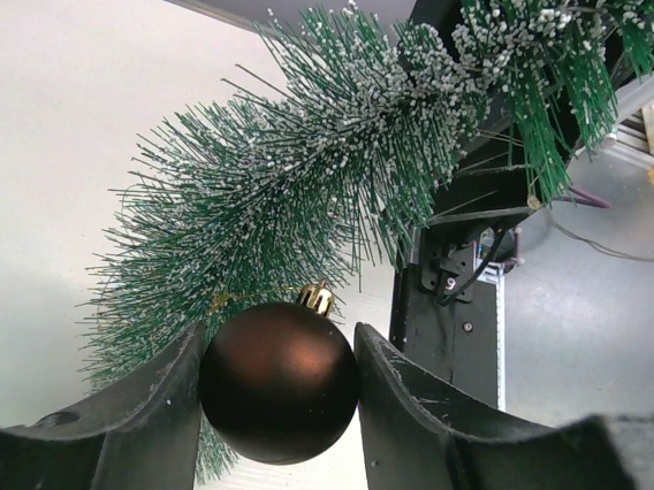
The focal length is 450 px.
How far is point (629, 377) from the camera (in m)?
0.56
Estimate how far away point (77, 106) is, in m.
0.51
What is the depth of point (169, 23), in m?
0.60
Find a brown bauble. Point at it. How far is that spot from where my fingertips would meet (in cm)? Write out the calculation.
Where the fingertips would meet: pixel (283, 333), depth ≈ 14.9 cm
Brown bauble: pixel (279, 379), depth ≈ 11.9 cm
Forward = object depth - fingertip depth = 11.9 - 14.9 = -3.0 cm
Right of the fingertips ≈ -0.1 cm
Down from the fingertips ≈ 0.9 cm
Straight-line distance = √(forward² + right² + down²) = √((-3.0)² + (-0.1)² + 0.9²) = 3.1 cm
